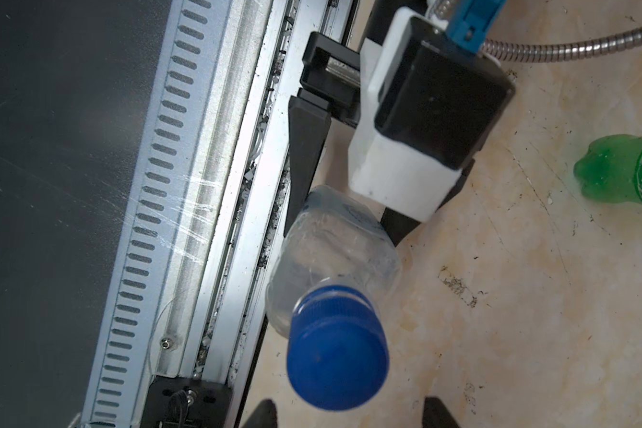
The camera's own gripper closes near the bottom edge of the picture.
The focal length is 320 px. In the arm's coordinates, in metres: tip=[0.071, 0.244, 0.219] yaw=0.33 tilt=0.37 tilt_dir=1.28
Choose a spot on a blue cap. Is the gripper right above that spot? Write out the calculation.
Blue cap: pixel (338, 350)
Going straight down, the gripper lands at: (349, 411)
Error right in the image ≈ -0.003 m
Error up in the image ≈ 0.019 m
Image right, in the arm's axes = (cos(yaw), sin(yaw)) = (cos(0.33), sin(0.33)) = (0.946, 0.324)
Image up, in the arm's axes = (-sin(yaw), cos(yaw)) = (-0.324, 0.946)
Move = error right × image right + error up × image up = -0.003 × (0.946, 0.324) + 0.019 × (-0.324, 0.946) = (-0.009, 0.017) m
Goal = tip + move = (0.071, 0.244) + (-0.009, 0.017) = (0.062, 0.261) m
Length of the move = √((-0.009)² + 0.017²) = 0.019 m
Lined up (within 0.02 m)? 0.019 < 0.02, so yes
